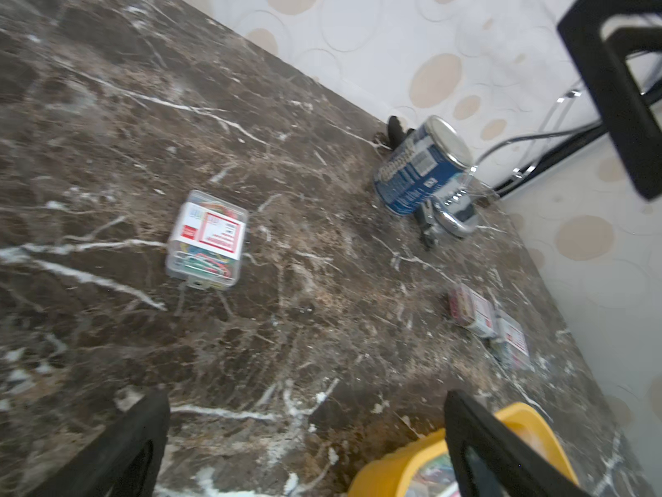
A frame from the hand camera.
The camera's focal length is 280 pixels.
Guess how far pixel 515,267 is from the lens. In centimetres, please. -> Depth: 64.3 centimetres.
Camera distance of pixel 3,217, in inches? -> Roughly 6.1 inches from the viewpoint.
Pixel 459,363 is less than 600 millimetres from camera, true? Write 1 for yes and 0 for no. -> 1
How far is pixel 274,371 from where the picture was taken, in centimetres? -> 21.9 centimetres, roughly.
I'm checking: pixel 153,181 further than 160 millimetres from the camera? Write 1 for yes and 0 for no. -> 1
